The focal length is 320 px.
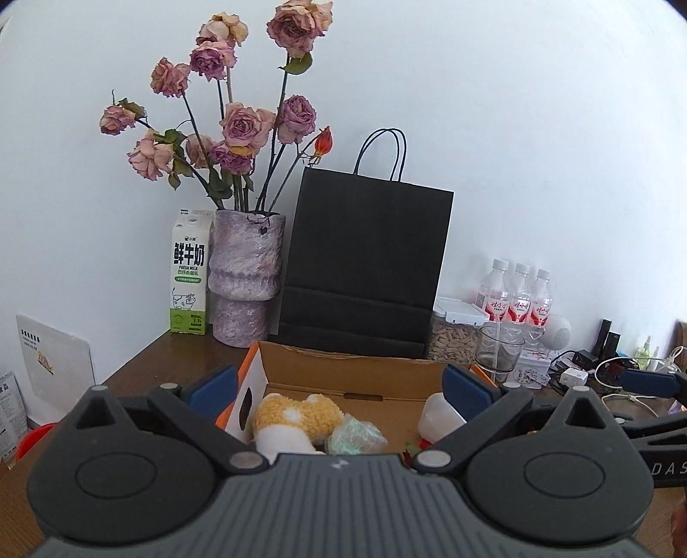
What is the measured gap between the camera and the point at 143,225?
0.62m

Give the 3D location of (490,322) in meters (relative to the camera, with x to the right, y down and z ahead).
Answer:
(0.297, 0.069, 0.585)

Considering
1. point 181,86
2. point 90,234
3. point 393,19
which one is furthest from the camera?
point 90,234

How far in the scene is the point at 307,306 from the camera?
53.6 cm

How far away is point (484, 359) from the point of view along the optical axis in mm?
528

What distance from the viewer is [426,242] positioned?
0.50m

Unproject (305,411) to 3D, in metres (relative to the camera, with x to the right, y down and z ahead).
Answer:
(-0.037, 0.130, 0.318)

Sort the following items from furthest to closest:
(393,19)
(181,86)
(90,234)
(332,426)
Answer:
(90,234) > (393,19) > (181,86) > (332,426)

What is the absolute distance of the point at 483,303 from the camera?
0.60 metres

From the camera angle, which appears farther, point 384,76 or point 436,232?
point 384,76

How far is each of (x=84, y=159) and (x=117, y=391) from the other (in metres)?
0.63

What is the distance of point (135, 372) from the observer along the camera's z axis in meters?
0.40

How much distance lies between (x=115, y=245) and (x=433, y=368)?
2.411 feet

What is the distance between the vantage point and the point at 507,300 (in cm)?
59.7

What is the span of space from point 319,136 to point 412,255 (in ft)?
0.79

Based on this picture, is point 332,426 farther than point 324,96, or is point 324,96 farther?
point 324,96

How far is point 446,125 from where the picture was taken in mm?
569

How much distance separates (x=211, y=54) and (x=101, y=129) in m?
0.25

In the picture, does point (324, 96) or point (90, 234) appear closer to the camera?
point (324, 96)

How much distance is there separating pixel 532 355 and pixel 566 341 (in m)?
0.14

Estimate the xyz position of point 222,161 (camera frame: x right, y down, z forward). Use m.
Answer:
(-0.166, -0.176, 0.401)

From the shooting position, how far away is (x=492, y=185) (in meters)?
0.59

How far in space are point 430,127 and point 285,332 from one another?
1.595ft
